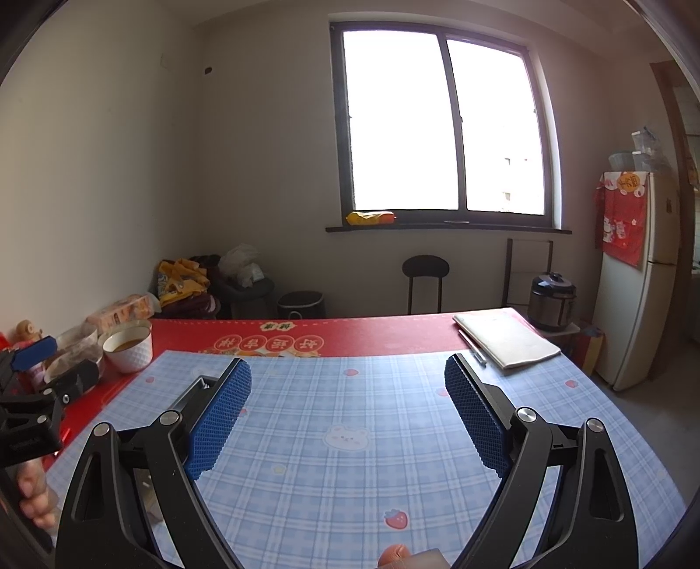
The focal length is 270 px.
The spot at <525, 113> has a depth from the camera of 122cm.
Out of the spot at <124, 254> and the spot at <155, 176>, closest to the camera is the spot at <124, 254>.
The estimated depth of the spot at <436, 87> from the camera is 123cm.
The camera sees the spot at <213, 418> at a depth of 8cm.
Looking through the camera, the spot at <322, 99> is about 120cm away.
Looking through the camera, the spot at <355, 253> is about 142cm away.
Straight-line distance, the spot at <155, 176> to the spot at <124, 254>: 43cm.
